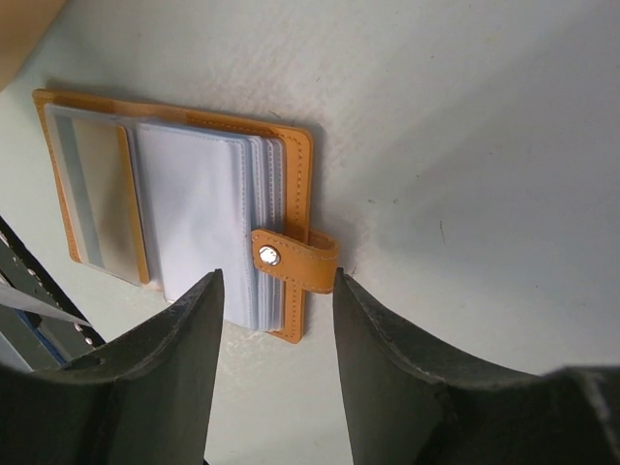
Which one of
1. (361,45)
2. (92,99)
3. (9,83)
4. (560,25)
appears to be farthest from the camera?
(9,83)

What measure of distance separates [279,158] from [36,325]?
0.292 metres

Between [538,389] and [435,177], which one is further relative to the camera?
[435,177]

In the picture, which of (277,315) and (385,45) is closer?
(385,45)

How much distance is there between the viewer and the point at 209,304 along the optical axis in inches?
4.47

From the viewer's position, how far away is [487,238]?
145 mm

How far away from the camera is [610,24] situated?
0.109 meters

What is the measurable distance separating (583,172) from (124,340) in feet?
0.427

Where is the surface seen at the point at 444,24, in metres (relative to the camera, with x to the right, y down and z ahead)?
(0.039, -0.060, 0.123)

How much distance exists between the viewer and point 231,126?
0.167 m

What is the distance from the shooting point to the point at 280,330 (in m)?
0.201

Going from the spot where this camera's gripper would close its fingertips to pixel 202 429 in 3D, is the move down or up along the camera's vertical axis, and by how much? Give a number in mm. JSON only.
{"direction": "down", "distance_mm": 34}

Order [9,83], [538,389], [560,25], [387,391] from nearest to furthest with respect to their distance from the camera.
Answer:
[538,389] → [387,391] → [560,25] → [9,83]

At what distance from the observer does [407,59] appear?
0.131 meters

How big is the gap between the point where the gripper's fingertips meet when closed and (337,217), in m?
0.036

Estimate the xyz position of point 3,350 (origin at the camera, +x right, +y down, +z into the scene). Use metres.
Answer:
(-0.298, 0.114, 0.382)

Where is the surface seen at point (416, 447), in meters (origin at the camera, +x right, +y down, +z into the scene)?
(0.015, 0.031, 0.061)

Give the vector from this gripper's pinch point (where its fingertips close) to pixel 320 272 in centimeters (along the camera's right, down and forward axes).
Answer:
(1.6, -0.1, 1.4)

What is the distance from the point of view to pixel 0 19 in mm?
157

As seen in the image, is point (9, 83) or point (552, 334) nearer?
point (552, 334)

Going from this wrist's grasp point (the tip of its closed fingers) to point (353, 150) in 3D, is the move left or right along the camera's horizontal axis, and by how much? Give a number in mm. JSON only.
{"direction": "right", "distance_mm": 27}

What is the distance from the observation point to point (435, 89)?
0.132 meters

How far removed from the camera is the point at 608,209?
0.414ft

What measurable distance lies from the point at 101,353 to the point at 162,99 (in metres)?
0.133

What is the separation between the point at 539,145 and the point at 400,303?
0.250 feet

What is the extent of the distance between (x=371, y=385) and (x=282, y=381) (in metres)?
0.148

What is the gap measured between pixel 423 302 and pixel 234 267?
0.080 metres
